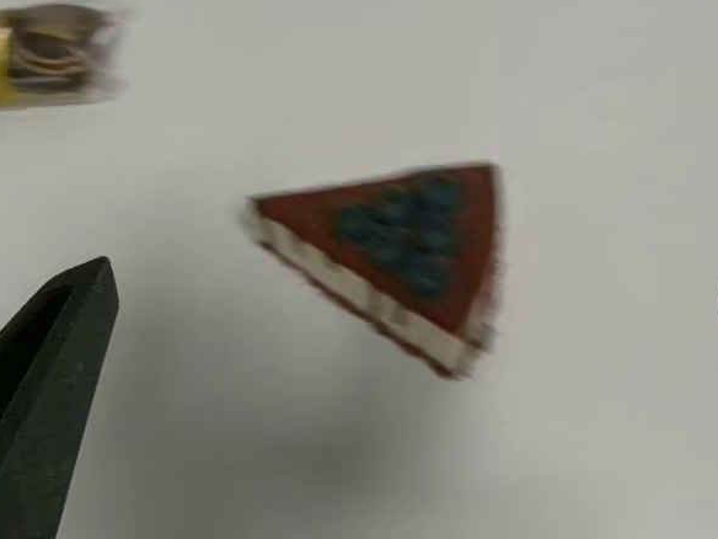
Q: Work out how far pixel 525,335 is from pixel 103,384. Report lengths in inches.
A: about 6.7in
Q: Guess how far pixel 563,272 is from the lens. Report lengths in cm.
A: about 33.1cm
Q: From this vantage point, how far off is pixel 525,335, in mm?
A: about 319mm
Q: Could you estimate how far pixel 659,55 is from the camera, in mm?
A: about 376mm
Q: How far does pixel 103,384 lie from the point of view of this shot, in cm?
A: about 31.5cm
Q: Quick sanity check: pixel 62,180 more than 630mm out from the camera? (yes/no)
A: no
